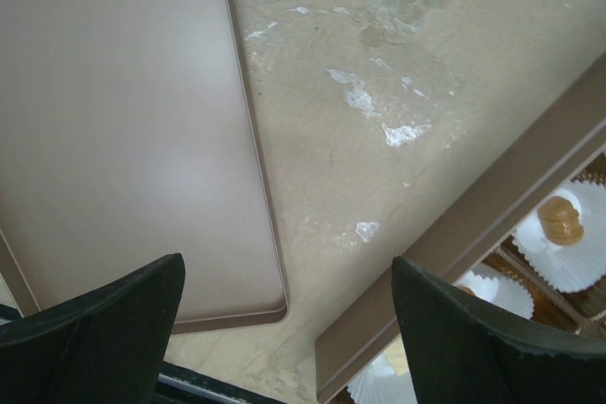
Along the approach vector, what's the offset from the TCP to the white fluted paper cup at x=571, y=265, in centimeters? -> around 5.1 centimeters
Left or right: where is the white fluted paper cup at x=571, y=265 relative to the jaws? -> right
